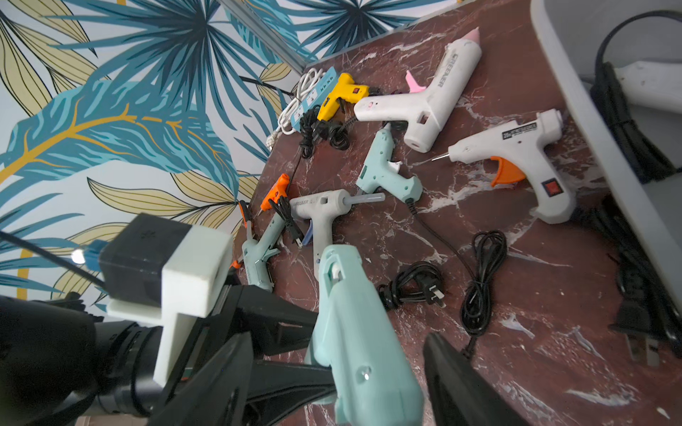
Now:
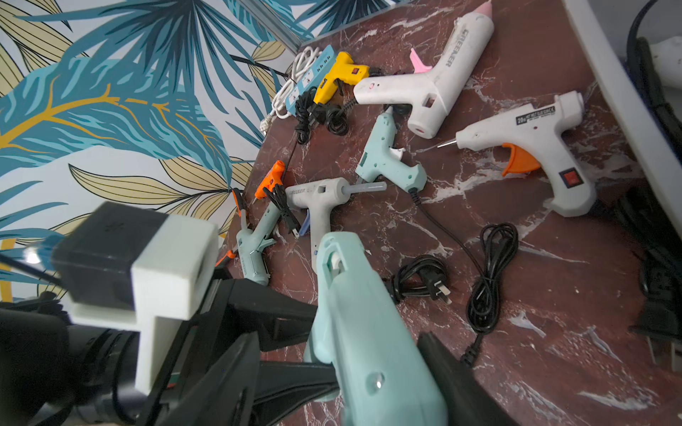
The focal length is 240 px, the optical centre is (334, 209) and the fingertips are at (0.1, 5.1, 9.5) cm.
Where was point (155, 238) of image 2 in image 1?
[181, 245]
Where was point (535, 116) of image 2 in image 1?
[519, 131]
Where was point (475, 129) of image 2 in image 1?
[466, 143]
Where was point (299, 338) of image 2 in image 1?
[300, 344]
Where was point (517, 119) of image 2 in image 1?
[503, 134]
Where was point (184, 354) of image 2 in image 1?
[196, 351]
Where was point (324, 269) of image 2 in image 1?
[325, 279]
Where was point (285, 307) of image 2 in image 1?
[289, 312]
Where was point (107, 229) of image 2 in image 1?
[143, 236]
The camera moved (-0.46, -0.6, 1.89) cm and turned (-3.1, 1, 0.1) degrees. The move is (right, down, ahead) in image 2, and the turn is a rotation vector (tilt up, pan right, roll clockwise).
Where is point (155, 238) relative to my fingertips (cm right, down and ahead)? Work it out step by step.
Match in image 1: (181, 245)
Lens distortion: small
Corrected for the turn = (181, 245) rotated by (3.1, -1, -0.1) degrees = (176, 232)
Parallax in x = 176 − 155 = 21 px
Pixels from centre = 176 − 334 = -158 px
Depth = (focal length × move right − pixels from centre × move ahead) ÷ parallax = (240 × (-0.46) − (-158) × 1.89) ÷ 21 = (-110.4 − (-298.62)) ÷ 21 = 188.22 ÷ 21 = 9.0 cm
Right of the camera = (x − centre x) × depth ÷ focal length = (155 − 334) × 9.0 ÷ 240 = -6.7 cm
Down from the camera = (y − centre y) × depth ÷ focal length = (238 − 209) × 9.0 ÷ 240 = 1.1 cm
From the fingertips = (right, down, depth) − fingertips = (-6.7, 1.1, 9.0) − (0.1, 5.1, 9.5) = (-6.8, -4.0, -0.5) cm
Between the fingers? no
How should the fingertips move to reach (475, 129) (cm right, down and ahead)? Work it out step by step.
Match in image 1: (466, 143)
Lens distortion: small, but non-square pixels can throw off triangulation
Depth by eye ≈ 26.4 cm
Right of the camera ≈ 15.5 cm
Down from the camera ≈ -8.3 cm
From the fingertips = (right, down, depth) − fingertips = (15.5, -8.3, 26.4) − (0.1, 5.1, 9.5) = (15.4, -13.4, 16.9) cm
Between the fingers? no
